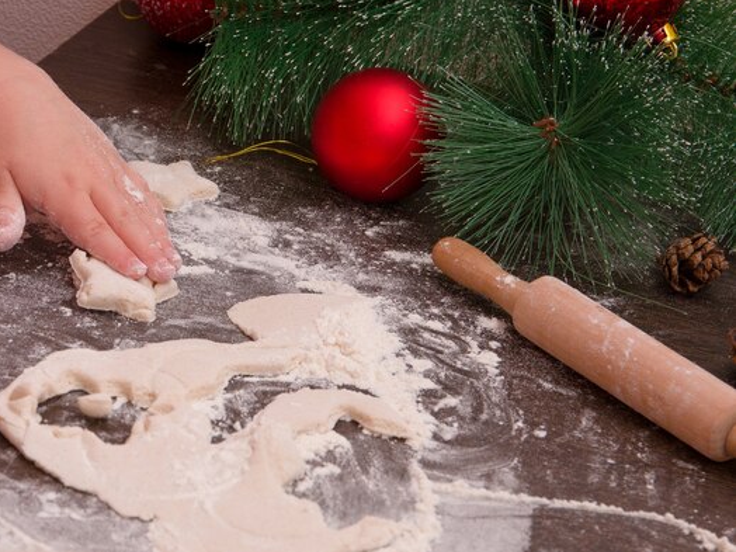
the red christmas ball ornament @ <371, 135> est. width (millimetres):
65
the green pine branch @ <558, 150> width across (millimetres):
121
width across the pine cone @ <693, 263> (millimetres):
29
